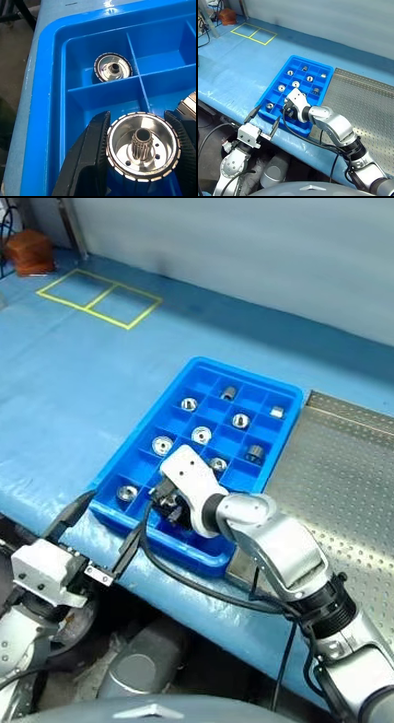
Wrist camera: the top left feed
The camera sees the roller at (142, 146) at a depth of 7.3 cm.
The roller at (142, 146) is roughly 3.5 cm across.
